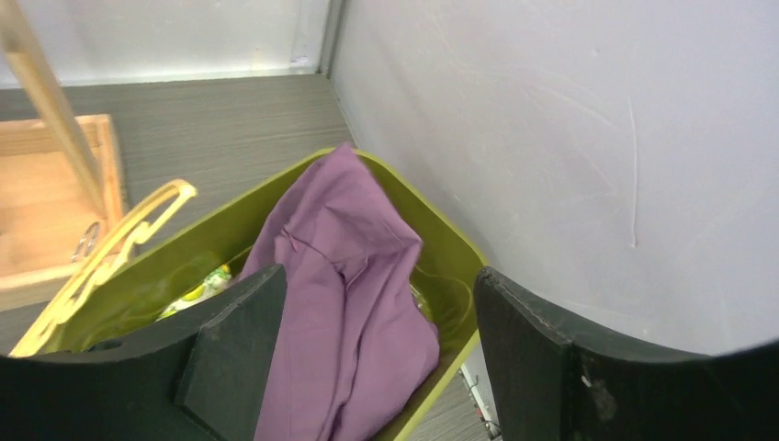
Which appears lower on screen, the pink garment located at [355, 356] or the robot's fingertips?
The pink garment located at [355, 356].

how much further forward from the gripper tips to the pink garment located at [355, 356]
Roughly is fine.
7 cm.

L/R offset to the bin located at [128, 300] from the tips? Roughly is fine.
Left: 24 cm.

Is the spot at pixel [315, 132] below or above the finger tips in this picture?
Above.

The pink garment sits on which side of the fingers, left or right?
Left.

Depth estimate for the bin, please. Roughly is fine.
37 cm.

